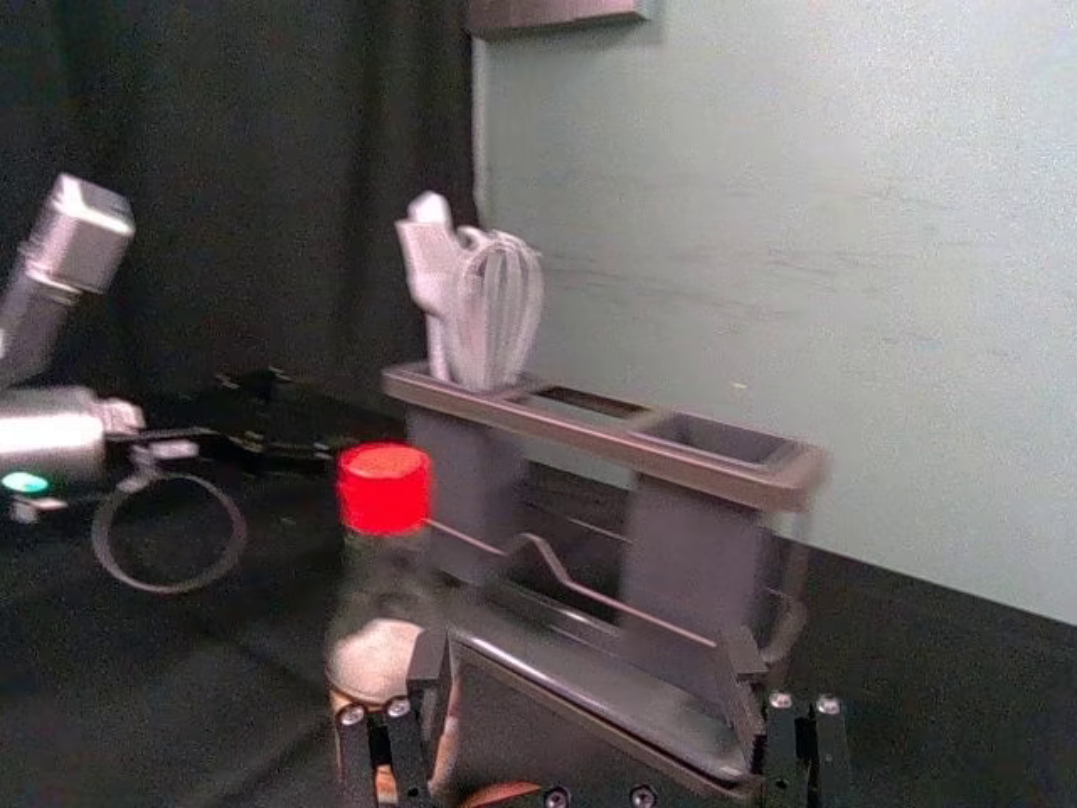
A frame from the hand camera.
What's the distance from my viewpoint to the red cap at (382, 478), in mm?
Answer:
217 millimeters
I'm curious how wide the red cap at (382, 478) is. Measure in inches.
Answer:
1.2 inches
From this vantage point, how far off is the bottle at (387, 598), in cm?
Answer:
22.9 centimeters
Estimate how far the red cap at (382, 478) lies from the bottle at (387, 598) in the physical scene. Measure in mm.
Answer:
44 millimeters
